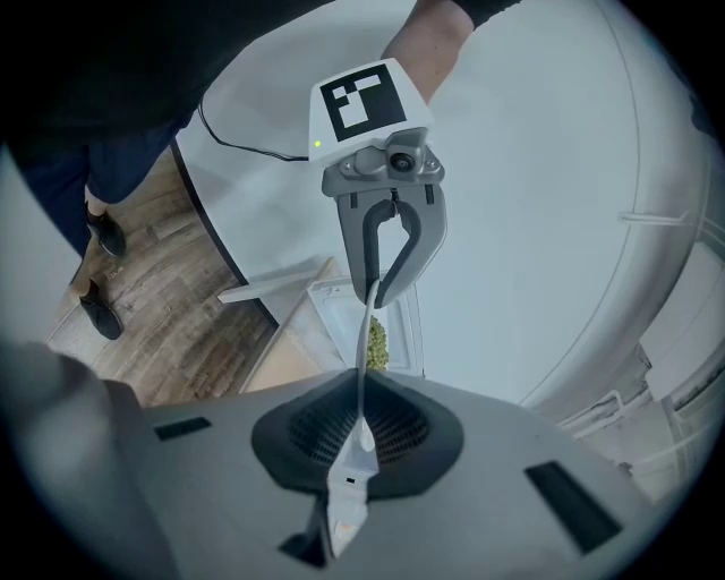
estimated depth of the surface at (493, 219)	49.2 cm
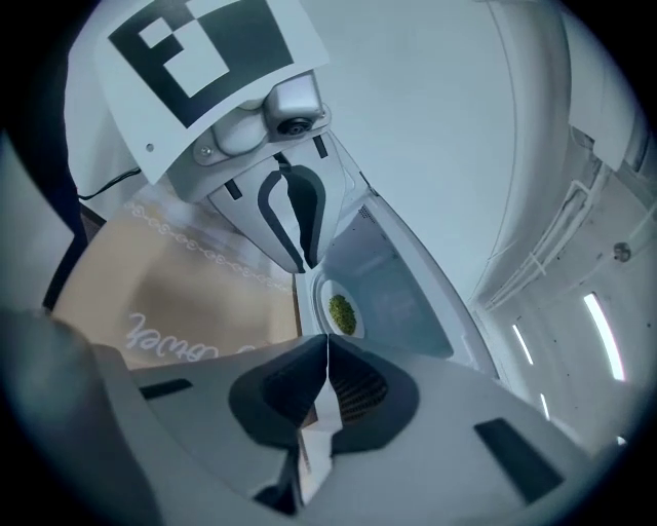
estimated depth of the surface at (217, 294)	19.3 cm
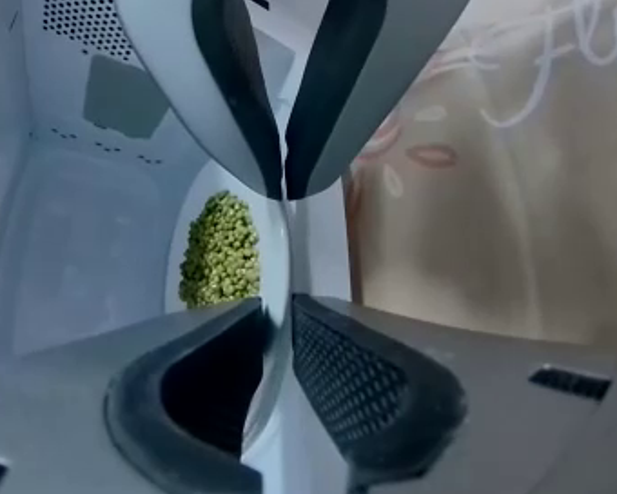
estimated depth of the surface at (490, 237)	11.4 cm
